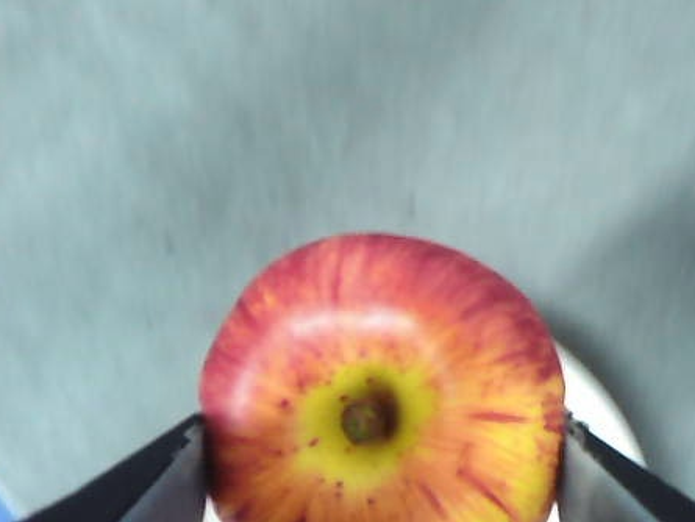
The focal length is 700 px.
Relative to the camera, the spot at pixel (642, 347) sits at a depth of 0.292 meters.
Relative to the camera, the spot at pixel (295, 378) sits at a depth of 0.115 meters.
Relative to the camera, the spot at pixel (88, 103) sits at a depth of 0.366 meters.
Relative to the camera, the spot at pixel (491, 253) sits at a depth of 0.310 meters.
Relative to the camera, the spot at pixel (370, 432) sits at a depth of 0.114 meters.
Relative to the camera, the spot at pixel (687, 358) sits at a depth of 0.287 meters.
